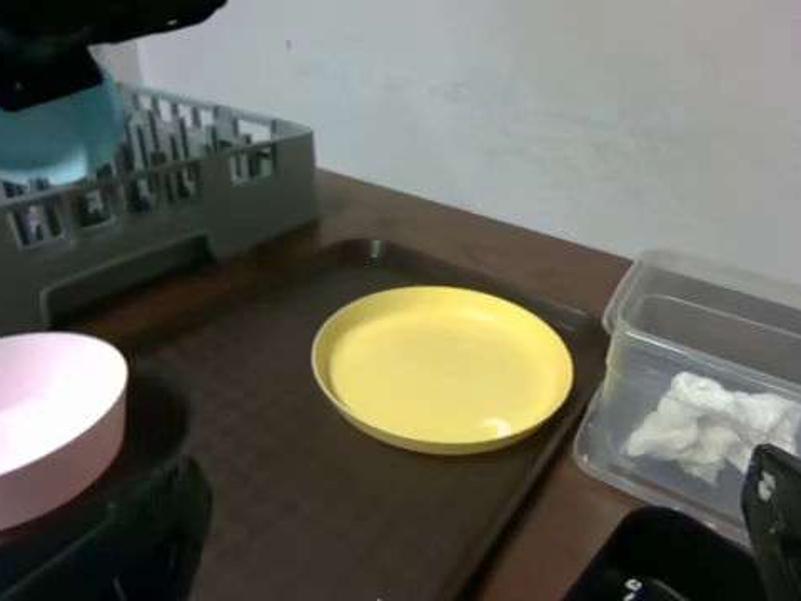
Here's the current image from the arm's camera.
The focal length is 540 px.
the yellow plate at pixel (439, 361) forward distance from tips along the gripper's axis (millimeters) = 279
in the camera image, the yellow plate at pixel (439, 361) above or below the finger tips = above
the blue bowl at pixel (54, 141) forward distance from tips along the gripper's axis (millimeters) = 313
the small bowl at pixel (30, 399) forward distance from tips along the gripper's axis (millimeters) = 190
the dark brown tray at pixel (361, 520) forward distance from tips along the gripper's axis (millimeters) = 138
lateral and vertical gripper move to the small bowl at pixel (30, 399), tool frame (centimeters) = left: 25.9, down: 11.6
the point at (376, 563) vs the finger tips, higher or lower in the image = lower
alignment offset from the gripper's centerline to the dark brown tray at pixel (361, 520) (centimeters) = left: 5.6, down: 15.4
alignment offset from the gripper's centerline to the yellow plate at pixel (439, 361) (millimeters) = left: 21, down: 141
